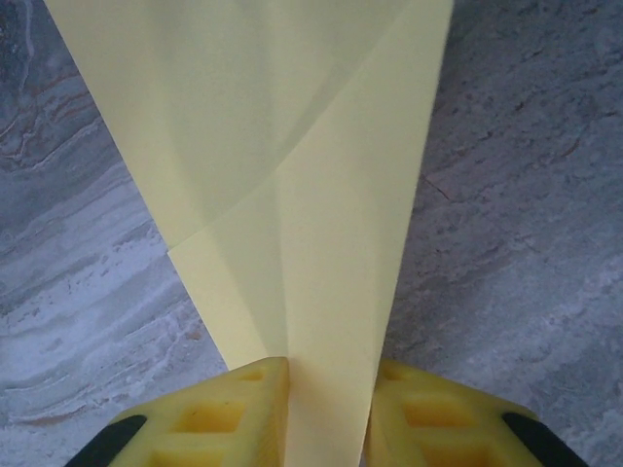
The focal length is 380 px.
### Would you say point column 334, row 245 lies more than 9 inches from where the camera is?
No.

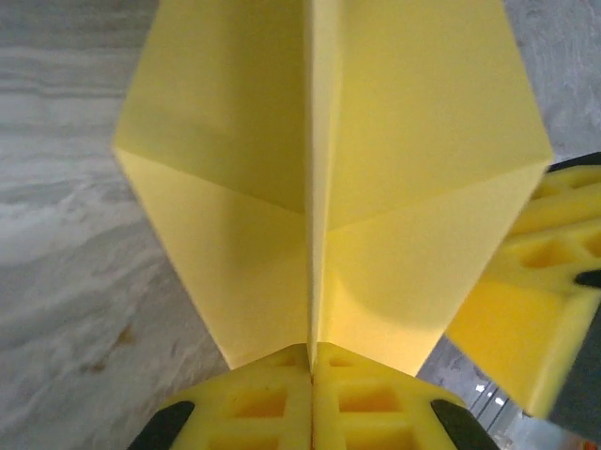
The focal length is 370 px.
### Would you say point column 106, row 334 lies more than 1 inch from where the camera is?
Yes.

